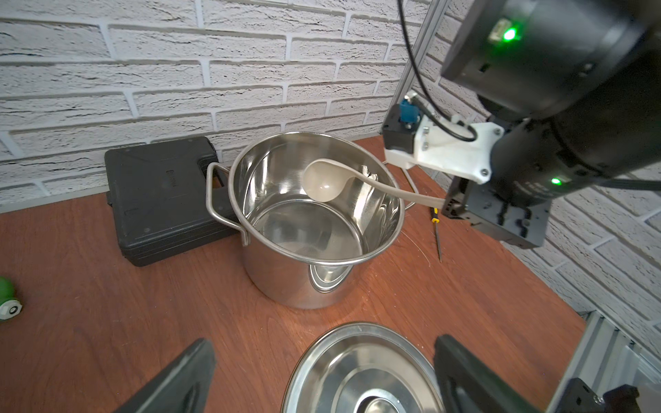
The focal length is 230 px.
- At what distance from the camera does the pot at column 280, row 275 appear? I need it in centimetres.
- 32.0cm
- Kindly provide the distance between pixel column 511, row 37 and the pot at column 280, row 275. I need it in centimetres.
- 30.4cm
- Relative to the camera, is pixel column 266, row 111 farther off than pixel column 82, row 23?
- yes
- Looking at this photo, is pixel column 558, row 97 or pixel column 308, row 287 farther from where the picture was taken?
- pixel column 308, row 287
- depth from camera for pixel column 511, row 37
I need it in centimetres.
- 11.1cm
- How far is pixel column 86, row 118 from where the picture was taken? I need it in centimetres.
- 39.9cm
